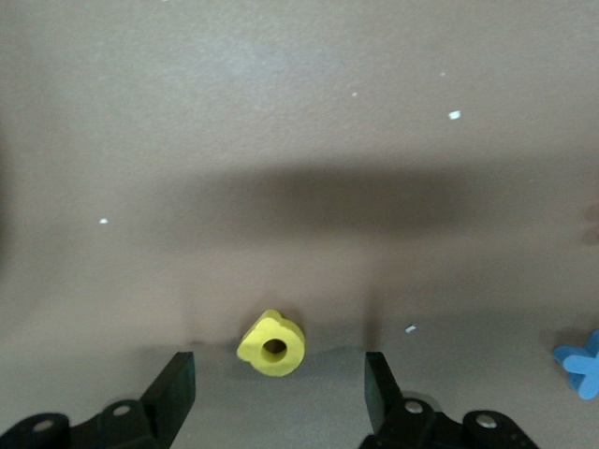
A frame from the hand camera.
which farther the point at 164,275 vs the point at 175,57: The point at 164,275.
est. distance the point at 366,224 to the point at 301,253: 3 cm.
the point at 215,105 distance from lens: 13 cm.
